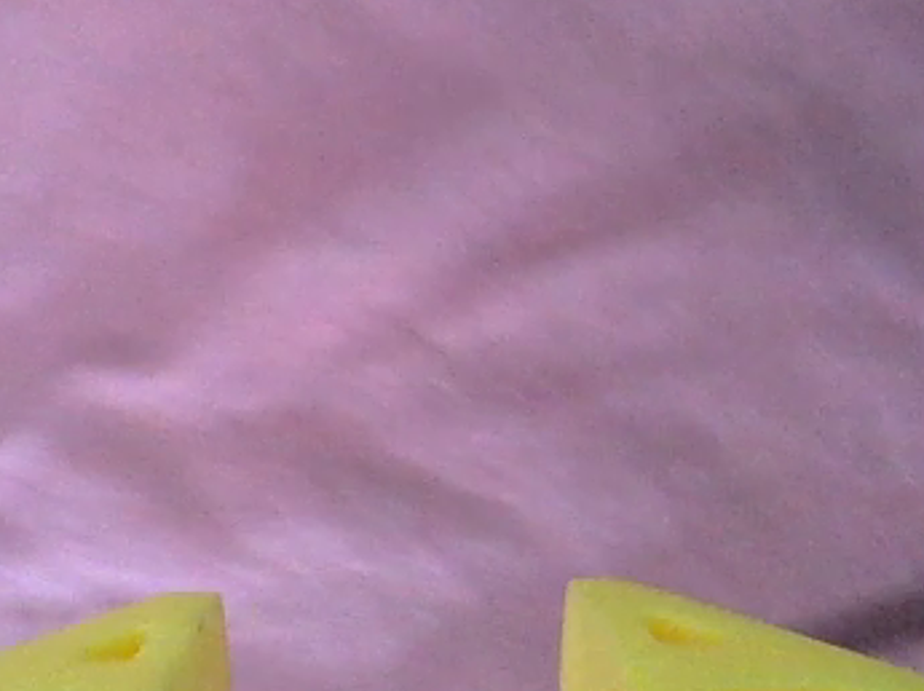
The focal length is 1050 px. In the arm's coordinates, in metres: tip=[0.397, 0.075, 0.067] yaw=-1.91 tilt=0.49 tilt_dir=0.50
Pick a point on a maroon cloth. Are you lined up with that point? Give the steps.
Maroon cloth: at (408, 116)
Where the gripper would land: (540, 453)
Offset right in the image ≈ -0.017 m
Offset up in the image ≈ 0.046 m
Image right, in the arm's axes = (cos(yaw), sin(yaw)) = (cos(-1.91), sin(-1.91)) = (-0.333, -0.943)
Image up, in the arm's axes = (-sin(yaw), cos(yaw)) = (0.943, -0.333)
Move = offset right × image right + offset up × image up = -0.017 × (-0.333, -0.943) + 0.046 × (0.943, -0.333) = (0.049, 0.001) m
New position = tip + move = (0.397, 0.075) + (0.049, 0.001) = (0.446, 0.076) m
Length of the move = √(0.049² + 0.001²) = 0.049 m
Lined up (within 0.02 m)? 0.049 ≥ 0.02, so no
